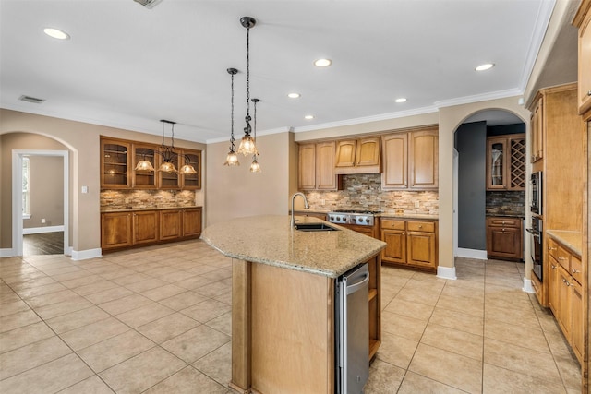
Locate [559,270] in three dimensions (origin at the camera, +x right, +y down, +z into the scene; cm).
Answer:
(239, 67, 252)

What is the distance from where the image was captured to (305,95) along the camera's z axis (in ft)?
13.0

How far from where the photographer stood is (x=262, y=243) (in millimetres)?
2051

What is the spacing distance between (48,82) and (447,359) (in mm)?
5325

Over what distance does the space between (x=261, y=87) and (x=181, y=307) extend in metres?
2.88

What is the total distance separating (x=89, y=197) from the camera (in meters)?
5.31

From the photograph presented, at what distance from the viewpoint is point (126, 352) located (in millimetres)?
2285

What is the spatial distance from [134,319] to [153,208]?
14.6ft

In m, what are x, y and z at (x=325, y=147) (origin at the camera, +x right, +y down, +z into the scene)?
(0.62, -1.04, 5.76)

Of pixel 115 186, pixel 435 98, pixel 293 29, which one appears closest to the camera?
pixel 293 29

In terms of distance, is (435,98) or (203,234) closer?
(203,234)

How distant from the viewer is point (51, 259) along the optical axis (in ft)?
17.1

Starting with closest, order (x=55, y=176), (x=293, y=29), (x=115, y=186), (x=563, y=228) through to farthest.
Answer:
(x=293, y=29), (x=563, y=228), (x=115, y=186), (x=55, y=176)

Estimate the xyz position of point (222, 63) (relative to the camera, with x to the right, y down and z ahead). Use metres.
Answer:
(-0.79, -1.43, 2.96)

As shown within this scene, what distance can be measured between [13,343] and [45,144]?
4.85m

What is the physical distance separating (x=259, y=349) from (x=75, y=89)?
4188 mm

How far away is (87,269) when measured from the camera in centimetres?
455

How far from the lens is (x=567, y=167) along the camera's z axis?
111 inches

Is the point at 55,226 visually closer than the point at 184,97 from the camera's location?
No

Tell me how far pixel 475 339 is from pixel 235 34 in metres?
3.42

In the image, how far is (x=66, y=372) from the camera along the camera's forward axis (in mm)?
2029

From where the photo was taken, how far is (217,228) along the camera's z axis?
288 centimetres

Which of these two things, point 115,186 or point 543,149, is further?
point 115,186
